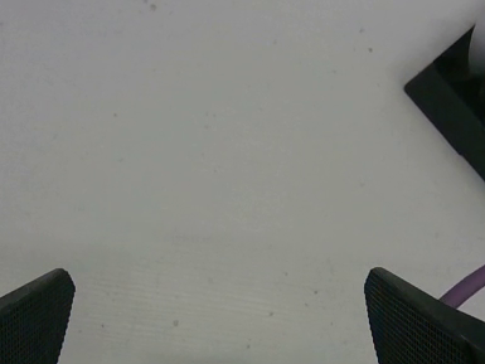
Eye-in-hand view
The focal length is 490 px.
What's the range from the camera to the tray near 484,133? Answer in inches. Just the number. 21.4
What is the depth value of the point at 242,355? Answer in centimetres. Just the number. 39.3
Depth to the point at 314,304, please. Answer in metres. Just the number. 0.437
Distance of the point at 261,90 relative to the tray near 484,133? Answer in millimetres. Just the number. 252
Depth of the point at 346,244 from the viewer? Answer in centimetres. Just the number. 47.5
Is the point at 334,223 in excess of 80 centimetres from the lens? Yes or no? no
